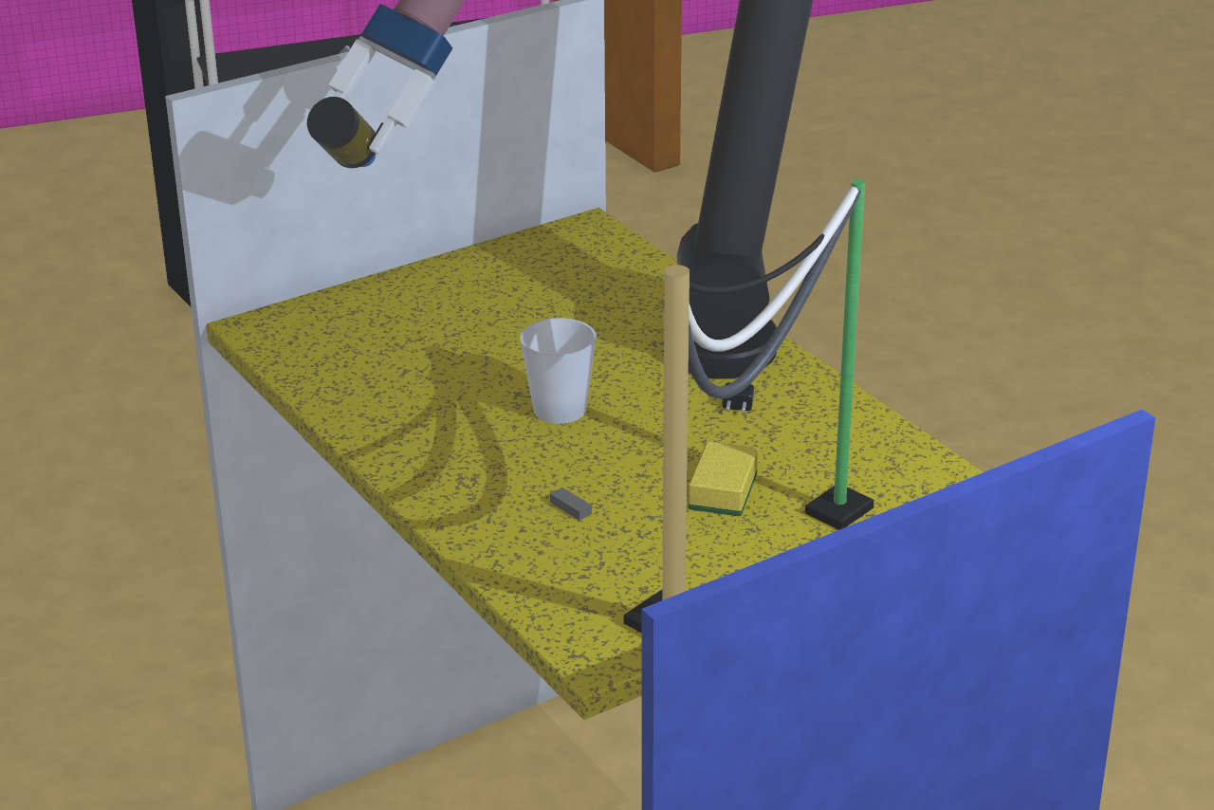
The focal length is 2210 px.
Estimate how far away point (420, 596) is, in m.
3.315
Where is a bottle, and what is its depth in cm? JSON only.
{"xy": [341, 132], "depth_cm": 259.0}
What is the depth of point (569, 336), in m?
2.691
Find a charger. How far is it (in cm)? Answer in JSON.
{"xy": [740, 399], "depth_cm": 268.8}
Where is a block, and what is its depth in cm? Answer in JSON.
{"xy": [570, 504], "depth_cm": 250.5}
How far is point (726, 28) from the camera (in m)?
5.995
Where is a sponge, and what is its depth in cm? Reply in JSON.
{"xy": [723, 478], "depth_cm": 250.5}
